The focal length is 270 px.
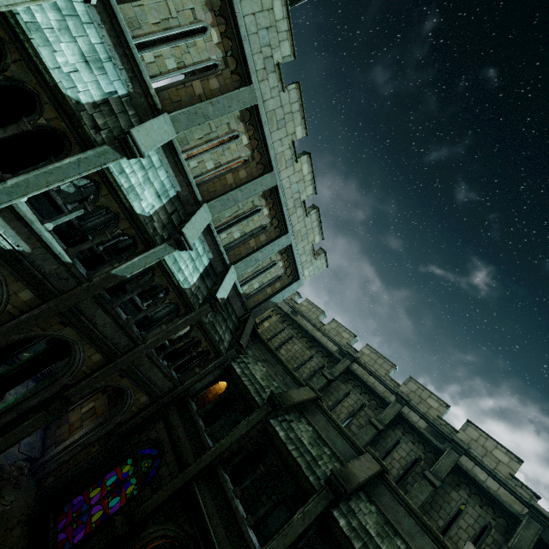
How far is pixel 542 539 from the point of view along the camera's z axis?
32.1 feet

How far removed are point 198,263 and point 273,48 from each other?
332 inches

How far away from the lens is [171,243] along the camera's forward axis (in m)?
9.42

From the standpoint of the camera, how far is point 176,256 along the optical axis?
10102mm

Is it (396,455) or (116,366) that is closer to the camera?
(116,366)

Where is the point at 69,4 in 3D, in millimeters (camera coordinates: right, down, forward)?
(-4958, -6538, 6652)

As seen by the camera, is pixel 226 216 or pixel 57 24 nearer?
pixel 57 24

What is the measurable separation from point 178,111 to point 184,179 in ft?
7.19

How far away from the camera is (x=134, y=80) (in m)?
8.27

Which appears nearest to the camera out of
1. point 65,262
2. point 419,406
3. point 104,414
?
point 65,262

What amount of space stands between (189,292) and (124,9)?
8.70 metres

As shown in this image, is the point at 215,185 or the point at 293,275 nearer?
the point at 215,185

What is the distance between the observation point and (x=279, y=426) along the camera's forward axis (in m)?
10.9

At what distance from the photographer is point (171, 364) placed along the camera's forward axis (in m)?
12.2

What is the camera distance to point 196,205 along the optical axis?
35.6 ft

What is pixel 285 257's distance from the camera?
586 inches

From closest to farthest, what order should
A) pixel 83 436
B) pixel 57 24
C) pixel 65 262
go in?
pixel 57 24 → pixel 65 262 → pixel 83 436

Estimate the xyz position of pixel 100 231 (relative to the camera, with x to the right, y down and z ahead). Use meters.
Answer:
(-14.77, -3.68, 23.34)

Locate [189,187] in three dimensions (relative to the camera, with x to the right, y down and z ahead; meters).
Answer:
(-3.23, -3.30, 10.39)

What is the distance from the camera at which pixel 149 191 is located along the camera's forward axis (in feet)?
29.3

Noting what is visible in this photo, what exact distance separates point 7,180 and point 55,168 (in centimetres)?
102

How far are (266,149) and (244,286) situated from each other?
6.48m

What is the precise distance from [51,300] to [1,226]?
232cm
